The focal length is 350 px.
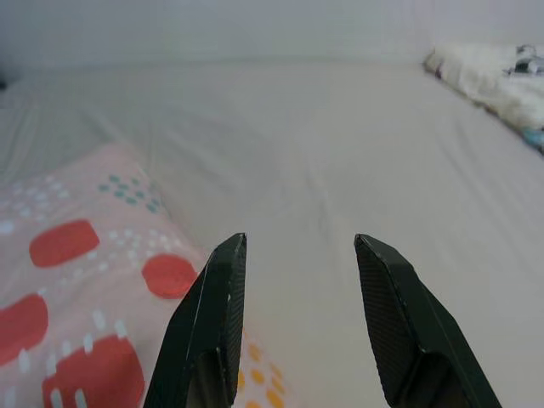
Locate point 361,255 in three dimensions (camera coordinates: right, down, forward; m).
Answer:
(0.029, 0.018, 0.109)

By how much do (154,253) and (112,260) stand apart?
43 mm

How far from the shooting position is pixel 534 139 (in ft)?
2.410

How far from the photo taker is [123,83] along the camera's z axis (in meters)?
0.844

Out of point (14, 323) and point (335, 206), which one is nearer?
point (14, 323)

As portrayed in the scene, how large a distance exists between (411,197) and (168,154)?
1.514 ft

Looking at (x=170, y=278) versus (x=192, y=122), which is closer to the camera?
(x=170, y=278)

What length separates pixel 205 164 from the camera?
2.109 feet

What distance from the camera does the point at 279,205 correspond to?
567mm

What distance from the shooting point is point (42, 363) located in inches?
10.66

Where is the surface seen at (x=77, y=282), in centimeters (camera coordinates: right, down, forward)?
(-18.9, 8.0, 33.0)

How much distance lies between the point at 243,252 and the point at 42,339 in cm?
27.4

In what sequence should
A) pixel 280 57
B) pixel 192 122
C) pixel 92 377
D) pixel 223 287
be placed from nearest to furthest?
pixel 223 287 < pixel 92 377 < pixel 192 122 < pixel 280 57

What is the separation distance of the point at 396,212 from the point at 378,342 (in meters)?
0.504

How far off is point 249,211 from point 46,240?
28.2 centimetres

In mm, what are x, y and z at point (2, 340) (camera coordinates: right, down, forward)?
(-227, 118, 287)

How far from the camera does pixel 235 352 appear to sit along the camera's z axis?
0.084m

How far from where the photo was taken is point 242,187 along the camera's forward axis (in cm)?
59.8

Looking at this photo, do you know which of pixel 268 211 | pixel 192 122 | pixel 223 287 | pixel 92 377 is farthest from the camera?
pixel 192 122

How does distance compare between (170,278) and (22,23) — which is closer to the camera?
(170,278)

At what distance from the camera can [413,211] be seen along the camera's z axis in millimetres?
566

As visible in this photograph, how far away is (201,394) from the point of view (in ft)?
0.224

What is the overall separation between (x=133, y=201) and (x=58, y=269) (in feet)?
0.429
